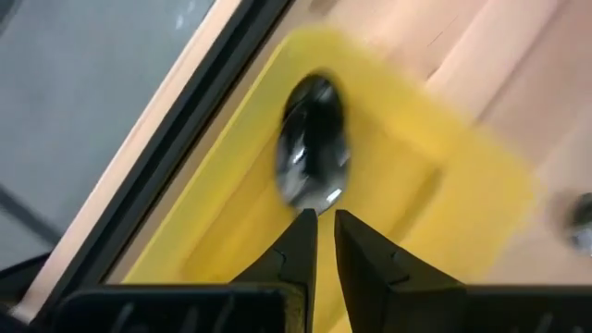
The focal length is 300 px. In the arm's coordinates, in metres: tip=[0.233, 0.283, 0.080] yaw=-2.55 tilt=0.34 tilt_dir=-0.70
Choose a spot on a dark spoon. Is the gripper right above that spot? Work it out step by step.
Dark spoon: at (314, 157)
Spot straight below the gripper: (327, 197)
Gap right in the picture ≈ -0.007 m
Gap up in the picture ≈ 0.024 m
Picture right, in the arm's axes = (cos(yaw), sin(yaw)) = (cos(-2.55), sin(-2.55)) = (-0.830, -0.558)
Picture up, in the arm's axes = (-sin(yaw), cos(yaw)) = (0.558, -0.830)
Move = gap right × picture right + gap up × picture up = -0.007 × (-0.830, -0.558) + 0.024 × (0.558, -0.830) = (0.019, -0.016) m
Goal = tip + move = (0.233, 0.283) + (0.019, -0.016) = (0.252, 0.267) m
Length of the move = √(0.019² + (-0.016)²) = 0.025 m
Lined up (within 0.02 m)? 0.025 ≥ 0.02, so no
